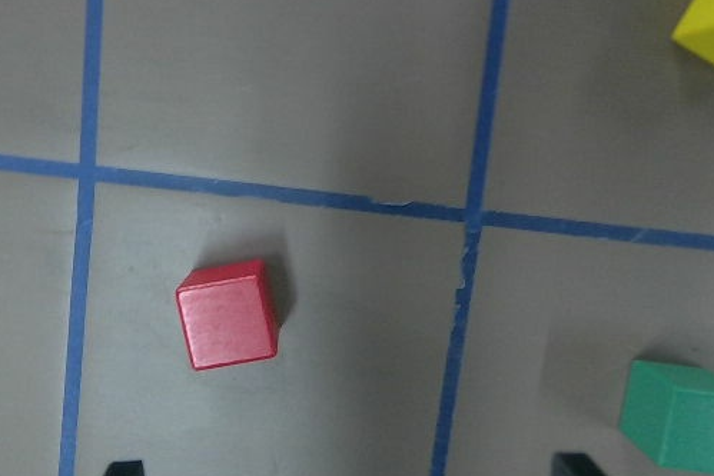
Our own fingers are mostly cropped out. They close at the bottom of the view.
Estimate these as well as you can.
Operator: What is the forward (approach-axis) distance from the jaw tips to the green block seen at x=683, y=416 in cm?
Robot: 20.2
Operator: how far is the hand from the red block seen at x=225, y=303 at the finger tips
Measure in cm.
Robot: 21.1
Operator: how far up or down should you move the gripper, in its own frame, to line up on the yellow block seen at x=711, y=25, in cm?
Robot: up by 14.6
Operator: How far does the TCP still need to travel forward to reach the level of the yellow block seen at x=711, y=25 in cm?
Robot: 21.2
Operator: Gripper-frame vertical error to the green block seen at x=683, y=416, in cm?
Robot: down by 6.7
